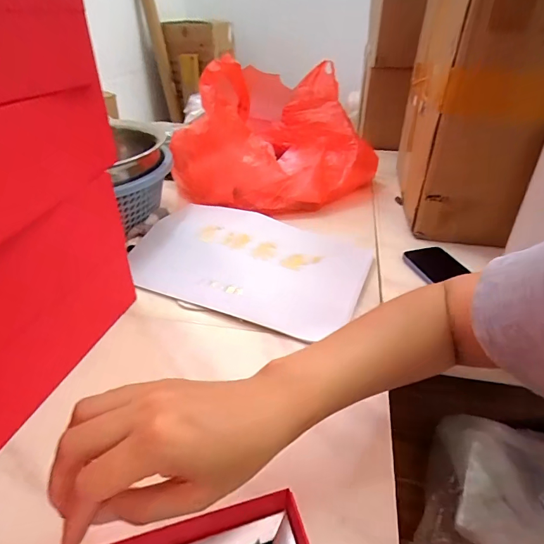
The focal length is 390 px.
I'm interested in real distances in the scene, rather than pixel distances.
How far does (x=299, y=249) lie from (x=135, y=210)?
271mm

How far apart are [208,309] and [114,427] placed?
1.000 feet

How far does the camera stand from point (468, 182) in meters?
0.590

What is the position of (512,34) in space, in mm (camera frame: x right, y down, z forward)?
(300, -297, 476)

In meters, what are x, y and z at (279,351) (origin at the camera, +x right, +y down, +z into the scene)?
(0.008, 0.094, 0.467)

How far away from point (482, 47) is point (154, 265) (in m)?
0.536

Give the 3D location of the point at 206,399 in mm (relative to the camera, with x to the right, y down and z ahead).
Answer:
(-38, 72, 224)

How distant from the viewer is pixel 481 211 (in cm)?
61.5

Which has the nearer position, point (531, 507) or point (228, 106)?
point (228, 106)

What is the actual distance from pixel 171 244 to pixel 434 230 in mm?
434

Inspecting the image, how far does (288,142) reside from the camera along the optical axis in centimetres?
94.4

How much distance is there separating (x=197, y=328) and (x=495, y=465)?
0.915 m

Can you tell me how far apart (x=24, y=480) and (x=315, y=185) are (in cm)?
61.6

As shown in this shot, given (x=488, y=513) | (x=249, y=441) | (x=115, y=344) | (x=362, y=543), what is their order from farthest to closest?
(x=488, y=513) → (x=115, y=344) → (x=362, y=543) → (x=249, y=441)

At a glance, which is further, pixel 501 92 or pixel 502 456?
pixel 502 456

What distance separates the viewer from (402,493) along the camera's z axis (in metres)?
1.098

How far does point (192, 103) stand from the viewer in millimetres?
1499

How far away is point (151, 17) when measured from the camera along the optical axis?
2259 mm

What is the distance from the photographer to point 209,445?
8.30 inches

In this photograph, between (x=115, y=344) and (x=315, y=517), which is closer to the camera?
(x=315, y=517)

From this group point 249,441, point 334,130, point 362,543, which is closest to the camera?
point 249,441

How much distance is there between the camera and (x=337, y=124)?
840 millimetres

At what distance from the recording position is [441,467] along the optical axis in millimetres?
1110
